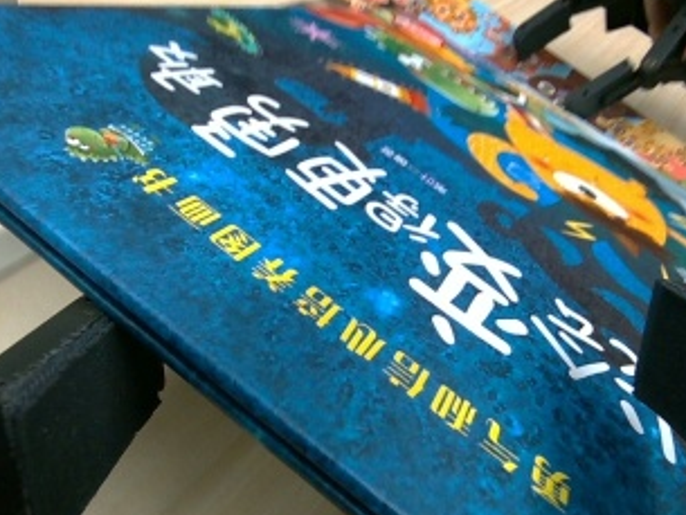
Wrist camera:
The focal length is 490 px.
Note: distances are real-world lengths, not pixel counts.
How far is pixel (412, 471) to pixel (158, 257)? Tell me briefly. -> About 5.1 centimetres, straight-line.
How far away from the viewer does pixel (111, 333) sit? Tell me briefly. -> It's about 7.1 centimetres away.
Given pixel (165, 441) and pixel (158, 257), return the one farther from the camera. Tell me briefly. -> Pixel (165, 441) sits farther back.
How far is pixel (239, 196) from where the picture was taken? Tell me briefly. -> Maybe 9.9 centimetres.
Could you tell me how far apart pixel (165, 441) and pixel (239, 196) really are? Tell me briefly. -> 11.2 centimetres
camera to pixel (567, 417) distance pls
Tell me briefly. -> Its depth is about 8.8 centimetres.
